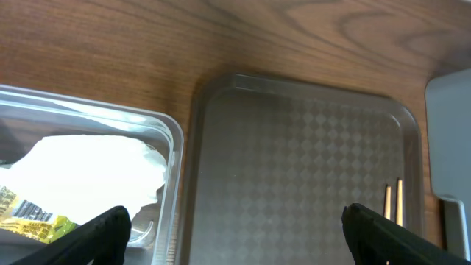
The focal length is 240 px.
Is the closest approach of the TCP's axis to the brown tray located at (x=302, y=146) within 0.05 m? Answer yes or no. no
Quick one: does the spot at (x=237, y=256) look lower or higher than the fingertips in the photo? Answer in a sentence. In the photo, the spot at (x=237, y=256) appears lower than the fingertips.
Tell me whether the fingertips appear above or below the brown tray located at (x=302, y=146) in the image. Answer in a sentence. The fingertips appear below the brown tray located at (x=302, y=146) in the image.
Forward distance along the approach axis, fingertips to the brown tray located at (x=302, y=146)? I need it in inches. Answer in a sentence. The along-axis distance from the fingertips to the brown tray located at (x=302, y=146) works out to 7.1 in.
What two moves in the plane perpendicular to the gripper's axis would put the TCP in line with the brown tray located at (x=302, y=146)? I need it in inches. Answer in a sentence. The gripper should go 3.1 in to the right and 2.7 in down.
